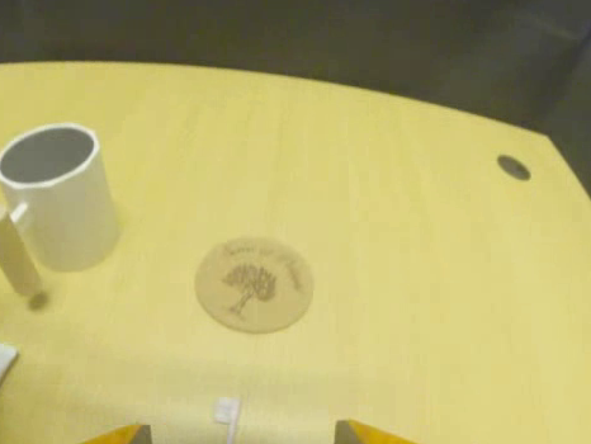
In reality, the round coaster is 0.091m wide.
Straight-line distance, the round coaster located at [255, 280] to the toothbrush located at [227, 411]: 0.117m.
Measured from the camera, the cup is 0.254m away.
